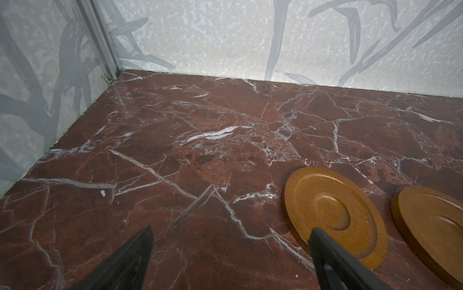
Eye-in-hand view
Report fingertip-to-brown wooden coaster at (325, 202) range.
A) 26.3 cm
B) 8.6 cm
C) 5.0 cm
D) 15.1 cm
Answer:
D
